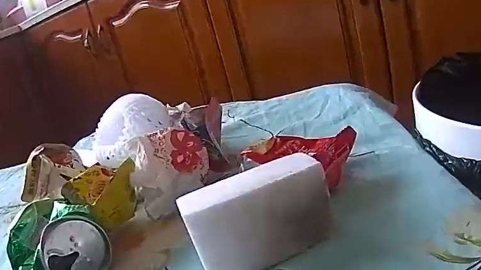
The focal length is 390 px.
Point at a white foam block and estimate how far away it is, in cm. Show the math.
Location: (254, 219)
Opposite edges: (194, 245), (328, 192)
Size in pixels = √((328 − 194)² + (245 − 192)²) = 144 px
True size ≈ 7.8 cm
Distance = focal length × true size ÷ size in pixels = 390 × 7.8 ÷ 144 = 21.1 cm
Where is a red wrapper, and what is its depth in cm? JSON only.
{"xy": [332, 153], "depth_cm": 26.5}
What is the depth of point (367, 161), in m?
0.295
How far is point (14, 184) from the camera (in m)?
0.495
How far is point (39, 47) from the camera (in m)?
1.410
